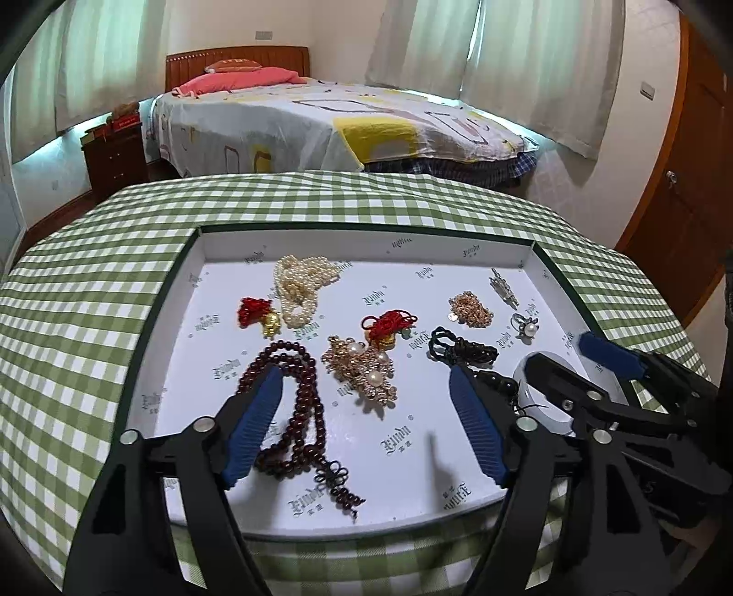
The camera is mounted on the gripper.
Input: Which one is closer up, point (421, 181) or point (366, 462)?
Output: point (366, 462)
Input: How far is point (366, 462) to point (167, 446)? [millimetres] No need to be exact. Just the number.
Output: 100
Input: I'd like the distance from the camera to point (463, 205). [millimetres] No need to be exact. Just the number.
Output: 428
Input: Depth check: which is nearer the camera, point (206, 115) or point (343, 405)?
Output: point (343, 405)
Input: Roughly how far is point (421, 181) from point (343, 405) in the actual scene? [millimetres] No need to be exact. Just the number.
Output: 415
